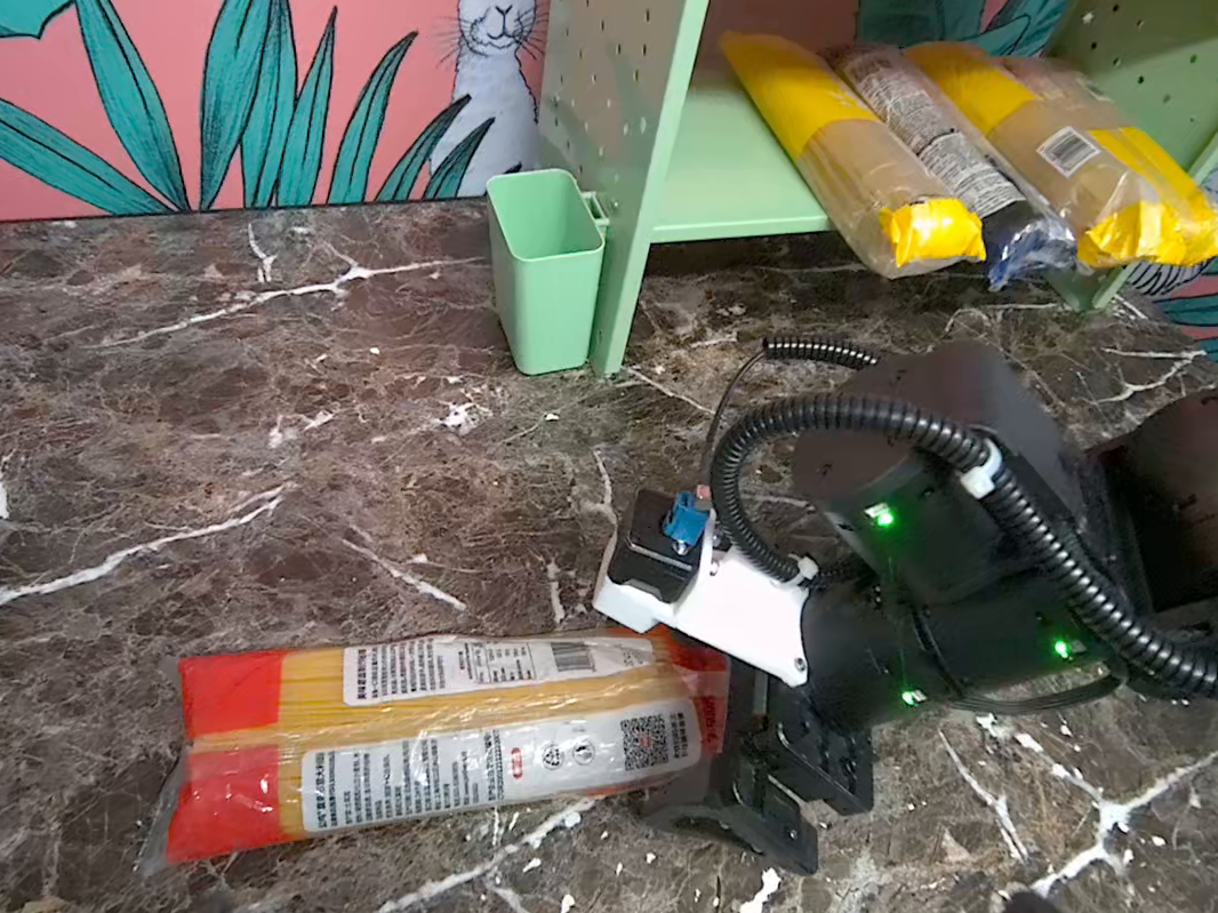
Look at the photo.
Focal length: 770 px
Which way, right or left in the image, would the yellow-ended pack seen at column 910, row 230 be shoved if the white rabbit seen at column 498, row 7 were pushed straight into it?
Right
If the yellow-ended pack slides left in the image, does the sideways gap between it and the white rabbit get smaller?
Yes
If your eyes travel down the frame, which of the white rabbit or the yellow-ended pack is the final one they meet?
The yellow-ended pack
